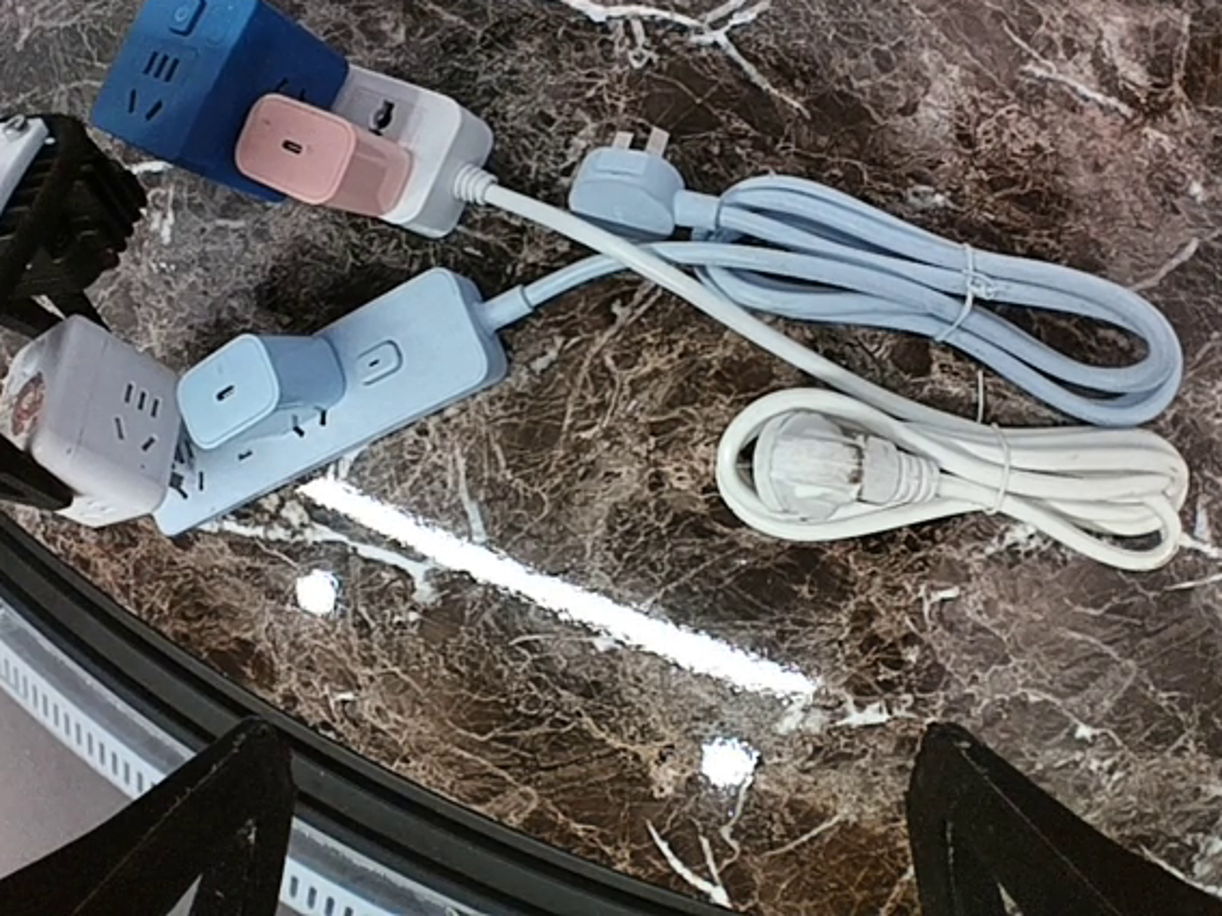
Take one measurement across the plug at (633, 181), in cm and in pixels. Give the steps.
Physical size ≈ 3.3 cm
Opposite edges: (580, 167), (678, 193)
Apparent size = √((678 - 580)² + (193 - 167)²) = 101 px
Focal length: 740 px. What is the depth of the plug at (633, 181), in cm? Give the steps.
Depth = focal length · physical size / apparent size = 740 · 3.3 / 101 = 24.2 cm
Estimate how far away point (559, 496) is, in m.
0.27
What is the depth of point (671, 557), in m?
0.26
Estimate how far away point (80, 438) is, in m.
0.20
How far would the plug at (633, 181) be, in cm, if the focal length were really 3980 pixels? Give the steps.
Depth = focal length · physical size / apparent size = 3980 · 3.3 / 101 = 130.0 cm
